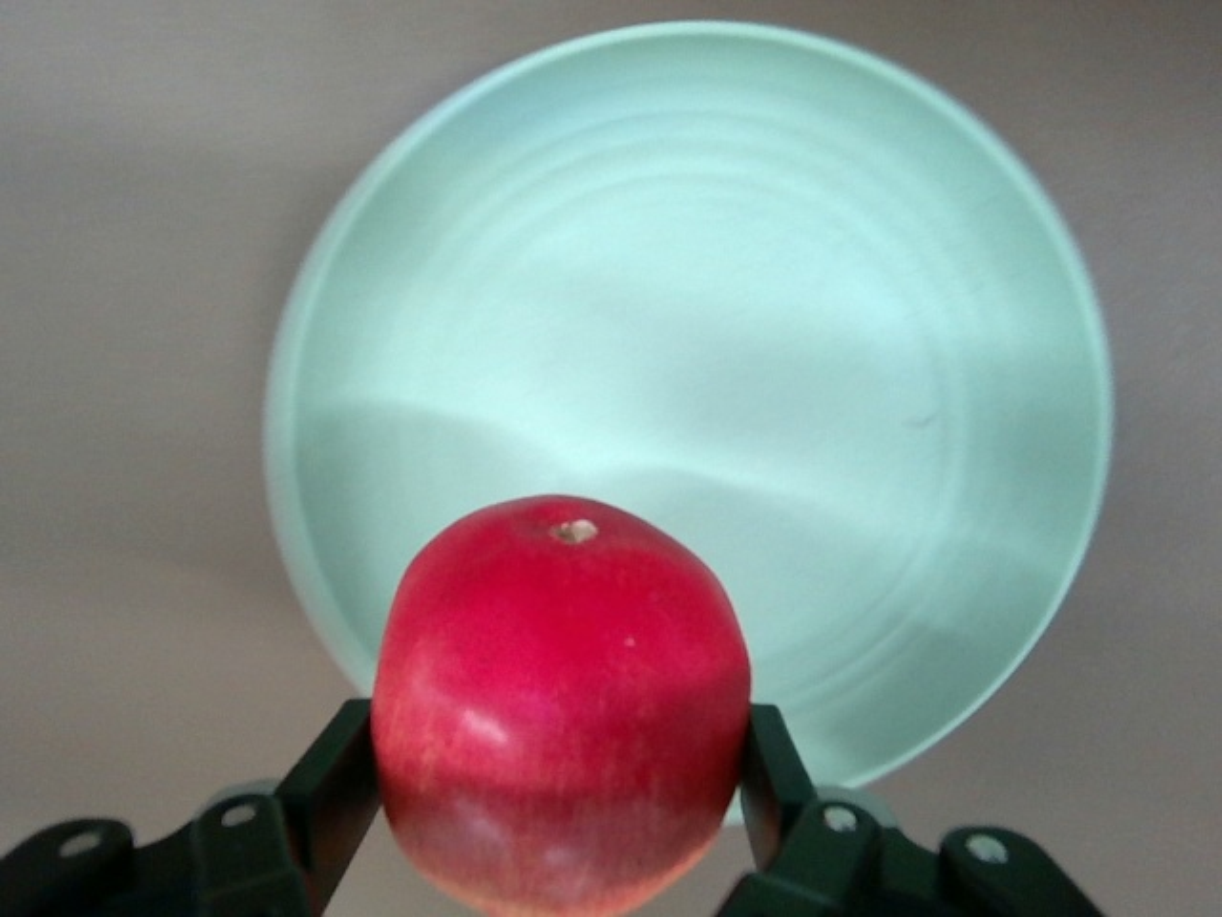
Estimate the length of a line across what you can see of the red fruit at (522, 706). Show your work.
Actual size ≈ 6.7 cm
Endpoints: (373, 706), (747, 706)
Apparent size = 747 - 373 = 374 px
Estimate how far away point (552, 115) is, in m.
0.186
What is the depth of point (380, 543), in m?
0.227
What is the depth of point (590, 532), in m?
0.136
